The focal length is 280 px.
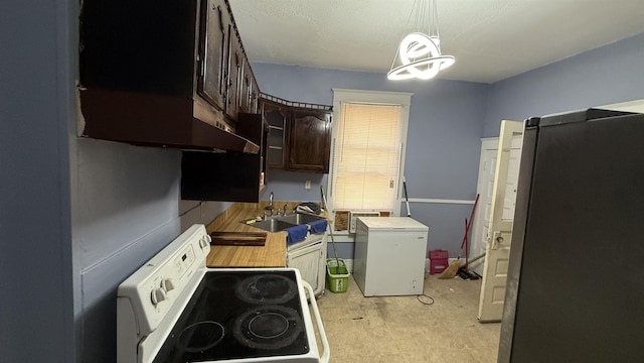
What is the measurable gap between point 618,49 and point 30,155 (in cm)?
360

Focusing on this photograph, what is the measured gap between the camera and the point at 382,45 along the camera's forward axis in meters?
2.62

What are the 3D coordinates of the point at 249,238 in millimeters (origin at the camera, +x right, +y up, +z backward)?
(-522, -406, -1992)

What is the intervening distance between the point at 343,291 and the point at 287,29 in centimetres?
269

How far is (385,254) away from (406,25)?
220 centimetres

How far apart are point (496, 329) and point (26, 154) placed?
3314 millimetres

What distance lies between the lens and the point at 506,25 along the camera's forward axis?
2135 mm

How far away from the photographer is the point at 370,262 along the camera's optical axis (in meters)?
3.04

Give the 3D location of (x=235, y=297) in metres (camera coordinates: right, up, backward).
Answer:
(-0.36, -0.49, -1.18)

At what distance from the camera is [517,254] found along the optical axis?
2.91ft

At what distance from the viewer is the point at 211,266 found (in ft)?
4.93

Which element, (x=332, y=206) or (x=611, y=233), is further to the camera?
(x=332, y=206)

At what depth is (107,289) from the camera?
0.83 m

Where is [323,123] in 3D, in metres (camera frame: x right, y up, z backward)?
(0.02, 0.67, -3.20)

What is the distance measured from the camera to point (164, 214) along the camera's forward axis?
4.12ft

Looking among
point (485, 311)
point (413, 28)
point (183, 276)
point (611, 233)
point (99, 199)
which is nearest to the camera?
point (611, 233)

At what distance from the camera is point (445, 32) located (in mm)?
2285

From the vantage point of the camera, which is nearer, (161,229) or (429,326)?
(161,229)

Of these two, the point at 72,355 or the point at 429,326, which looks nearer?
the point at 72,355

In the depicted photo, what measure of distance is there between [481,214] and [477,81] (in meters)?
1.75

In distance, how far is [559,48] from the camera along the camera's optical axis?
8.23ft

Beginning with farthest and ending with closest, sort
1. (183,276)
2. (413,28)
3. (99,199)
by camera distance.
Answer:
(413,28) > (183,276) > (99,199)

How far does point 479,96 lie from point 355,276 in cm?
285
